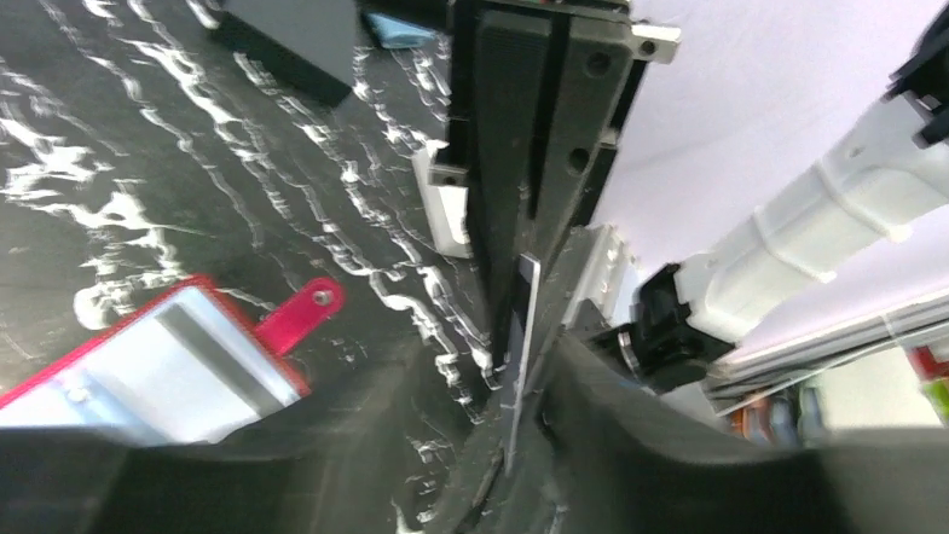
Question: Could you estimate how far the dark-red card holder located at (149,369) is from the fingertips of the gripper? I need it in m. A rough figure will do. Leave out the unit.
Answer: 0.18

